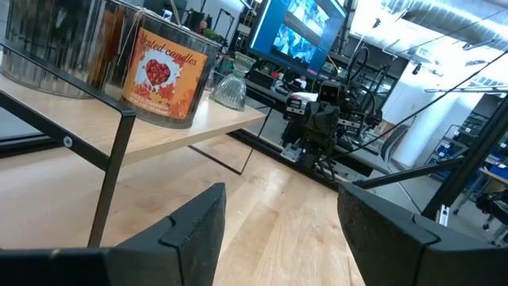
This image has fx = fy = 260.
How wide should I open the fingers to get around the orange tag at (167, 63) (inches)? I'd say 2.4 in.
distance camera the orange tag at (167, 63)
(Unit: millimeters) That's 227 mm.
